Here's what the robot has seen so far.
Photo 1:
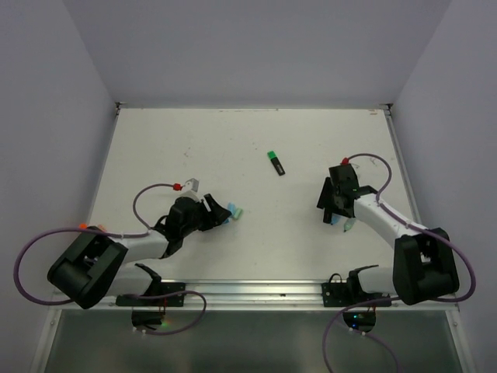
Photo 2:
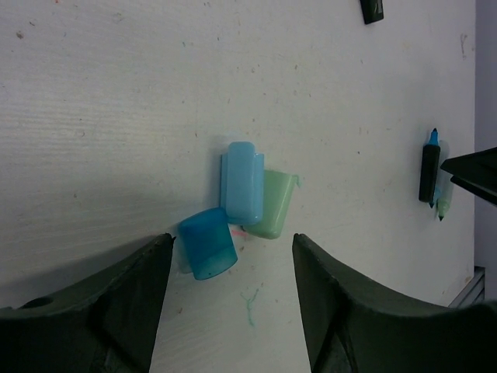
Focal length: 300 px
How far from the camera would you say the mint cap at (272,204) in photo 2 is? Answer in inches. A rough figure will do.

About 7 in

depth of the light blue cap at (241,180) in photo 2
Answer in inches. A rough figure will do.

About 6 in

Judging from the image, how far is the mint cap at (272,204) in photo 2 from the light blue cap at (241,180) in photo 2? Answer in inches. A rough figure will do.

About 1 in

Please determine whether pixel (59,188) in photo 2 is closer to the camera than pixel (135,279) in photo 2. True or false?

False

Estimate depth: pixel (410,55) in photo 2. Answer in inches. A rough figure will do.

About 14 in

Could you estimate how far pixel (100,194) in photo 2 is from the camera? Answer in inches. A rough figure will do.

About 5 in

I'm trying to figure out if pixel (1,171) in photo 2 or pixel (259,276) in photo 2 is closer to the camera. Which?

Pixel (1,171) in photo 2

